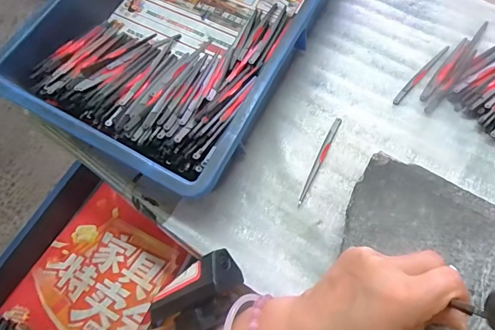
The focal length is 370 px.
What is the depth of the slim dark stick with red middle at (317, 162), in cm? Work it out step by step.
Opposite edges: (339, 117), (298, 206)
Physical size ≈ 10.7 cm
Size in the image = sqrt((339 - 298)^2 + (206 - 117)^2) = 98 px
Depth = focal length * physical size / size in the image = 370 * 10.7 / 98 = 40.4 cm
